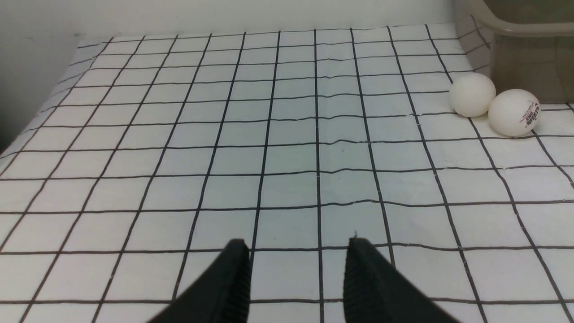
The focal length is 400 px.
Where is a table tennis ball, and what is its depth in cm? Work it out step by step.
Location: (473, 90)
Opposite edges: (452, 84), (489, 104)
Size in pixels = √((489 − 452)² + (104 − 84)²) = 42 px
Actual size ≈ 3.8 cm
Depth = focal length × actual size ÷ size in pixels = 400 × 3.8 ÷ 42 = 36.2 cm
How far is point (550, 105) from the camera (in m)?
0.396
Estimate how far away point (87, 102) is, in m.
0.456
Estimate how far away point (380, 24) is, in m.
0.556
